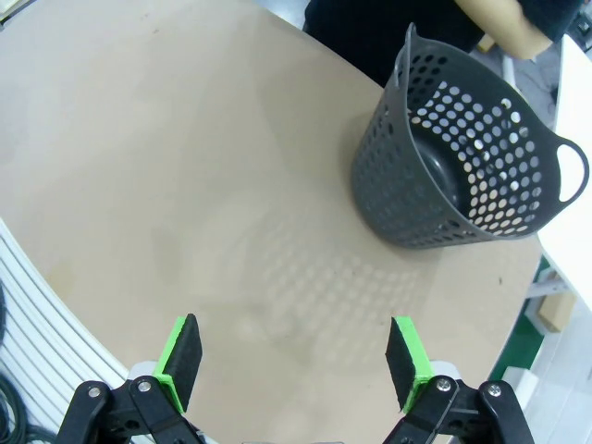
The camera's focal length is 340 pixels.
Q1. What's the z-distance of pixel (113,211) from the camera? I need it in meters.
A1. 0.407m.

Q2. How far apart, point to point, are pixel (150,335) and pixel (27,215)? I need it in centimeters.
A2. 25.7cm.

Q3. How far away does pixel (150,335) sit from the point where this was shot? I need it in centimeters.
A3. 38.1cm.

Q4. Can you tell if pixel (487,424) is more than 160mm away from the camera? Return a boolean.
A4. False

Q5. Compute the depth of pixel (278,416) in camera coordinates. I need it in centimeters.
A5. 38.8cm.

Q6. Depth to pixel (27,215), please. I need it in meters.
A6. 0.376m.

